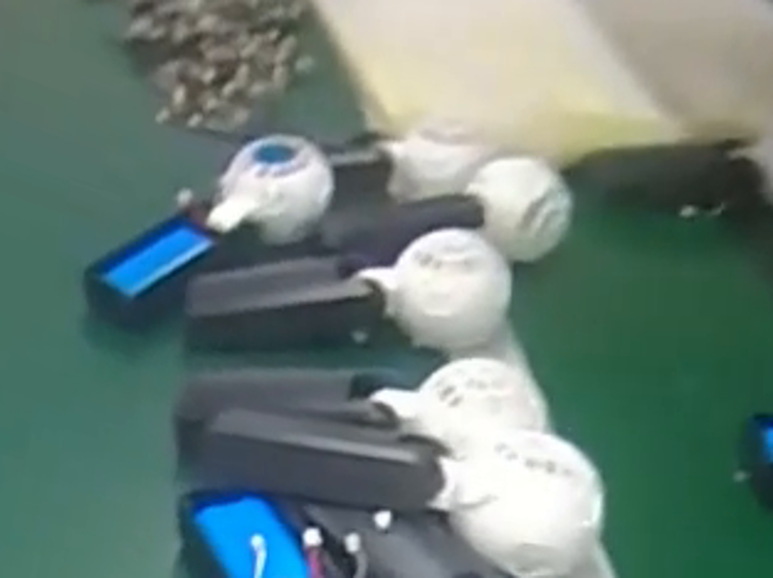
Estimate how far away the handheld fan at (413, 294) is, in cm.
76.1
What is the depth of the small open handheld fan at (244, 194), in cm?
80.5
